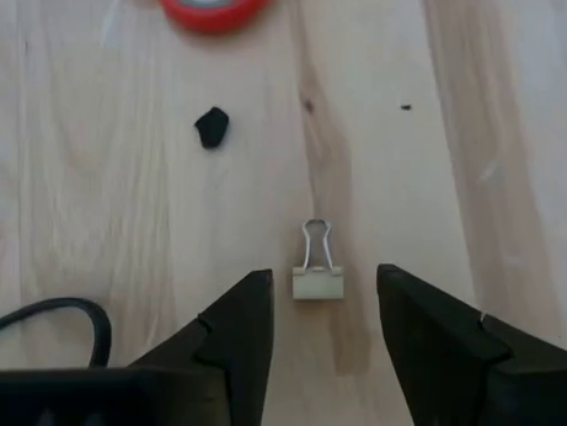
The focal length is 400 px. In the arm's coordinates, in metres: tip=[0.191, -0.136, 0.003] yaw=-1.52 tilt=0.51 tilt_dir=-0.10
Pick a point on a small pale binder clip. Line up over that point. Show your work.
Small pale binder clip: at (319, 278)
Where the gripper would land: (311, 277)
Offset right in the picture ~ 0.003 m
Offset up in the picture ~ 0.000 m
Picture right, in the arm's axes = (cos(yaw), sin(yaw)) = (cos(-1.52), sin(-1.52)) = (0.051, -0.999)
Picture up, in the arm's axes = (-sin(yaw), cos(yaw)) = (0.999, 0.051)
Move = offset right * picture right + offset up * picture up = 0.003 * (0.051, -0.999) + 0.000 * (0.999, 0.051) = (0.000, -0.003) m
Goal = tip + move = (0.191, -0.136) + (0.000, -0.003) = (0.191, -0.139) m
Length of the move = sqrt(0.000**2 + (-0.003)**2) = 0.003 m
Already lined up (within 0.02 m)? 0.003 < 0.02, so yes
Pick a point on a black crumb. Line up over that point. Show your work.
Black crumb: at (212, 126)
Where the gripper would land: (311, 277)
Offset right in the picture ~ -0.033 m
Offset up in the picture ~ 0.051 m
Picture right, in the arm's axes = (cos(yaw), sin(yaw)) = (cos(-1.52), sin(-1.52)) = (0.051, -0.999)
Picture up, in the arm's axes = (-sin(yaw), cos(yaw)) = (0.999, 0.051)
Move = offset right * picture right + offset up * picture up = -0.033 * (0.051, -0.999) + 0.051 * (0.999, 0.051) = (0.049, 0.036) m
Goal = tip + move = (0.191, -0.136) + (0.049, 0.036) = (0.240, -0.100) m
Length of the move = sqrt(0.049**2 + 0.036**2) = 0.061 m
Already lined up (within 0.02 m)? 0.061 >= 0.02, so no
